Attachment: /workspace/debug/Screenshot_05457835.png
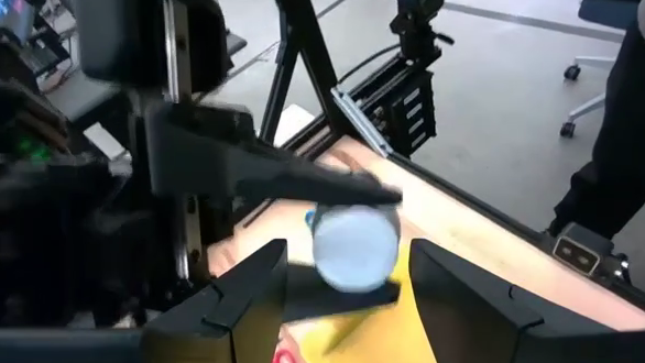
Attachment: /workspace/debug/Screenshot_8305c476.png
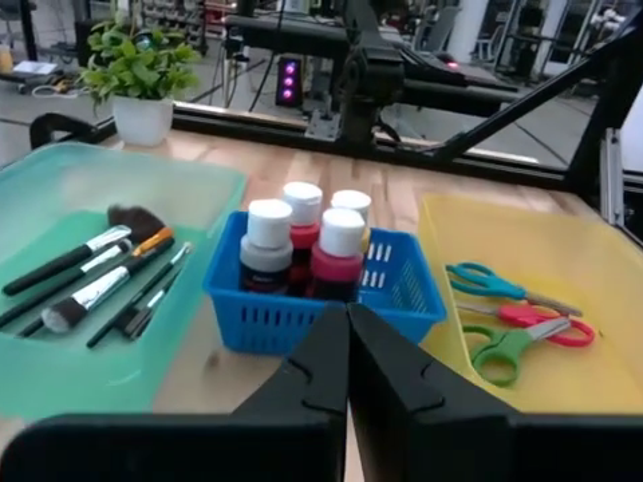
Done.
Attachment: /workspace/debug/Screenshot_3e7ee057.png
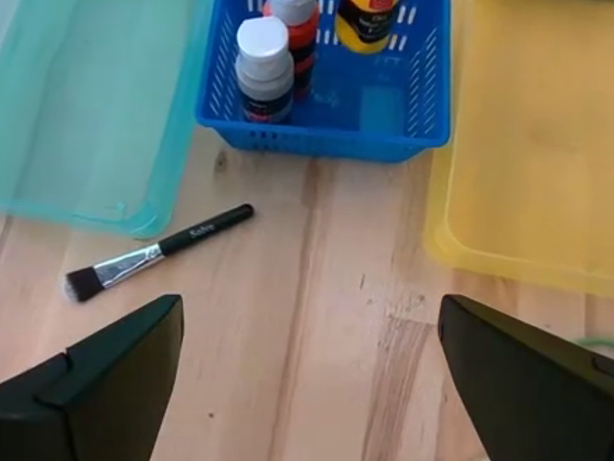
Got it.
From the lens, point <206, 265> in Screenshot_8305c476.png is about 31.1 cm away.
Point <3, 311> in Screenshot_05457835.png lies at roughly 9.4 cm from the camera.
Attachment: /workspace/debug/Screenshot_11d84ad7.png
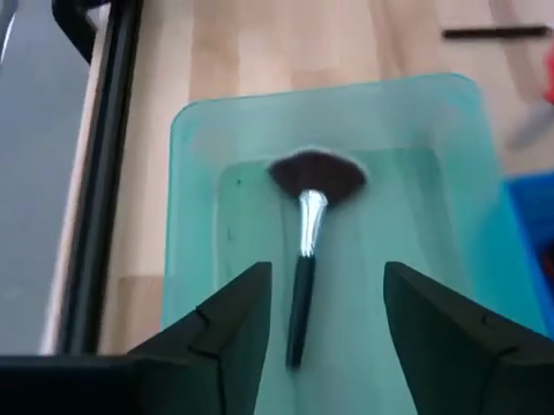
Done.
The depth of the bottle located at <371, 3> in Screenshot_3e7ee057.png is 25.1 cm.
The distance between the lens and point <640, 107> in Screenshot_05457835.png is 67.2 cm.
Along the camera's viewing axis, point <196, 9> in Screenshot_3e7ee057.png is 35.6 cm out.
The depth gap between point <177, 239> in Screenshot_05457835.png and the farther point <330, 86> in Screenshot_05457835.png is 50.5 cm.
